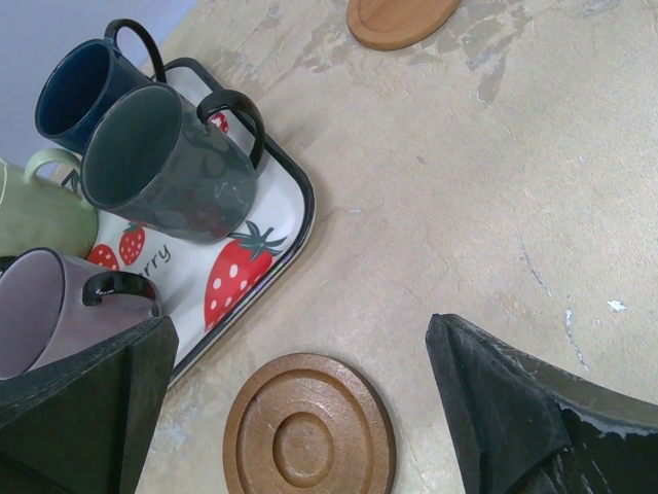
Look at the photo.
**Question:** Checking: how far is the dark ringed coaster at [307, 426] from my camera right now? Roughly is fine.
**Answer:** 259 mm

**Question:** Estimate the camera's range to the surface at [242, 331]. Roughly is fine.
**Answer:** 307 mm

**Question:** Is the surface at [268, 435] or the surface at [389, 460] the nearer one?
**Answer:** the surface at [389, 460]

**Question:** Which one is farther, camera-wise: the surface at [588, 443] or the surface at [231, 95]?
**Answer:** the surface at [231, 95]

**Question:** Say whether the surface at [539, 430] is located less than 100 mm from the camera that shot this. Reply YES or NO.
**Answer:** YES

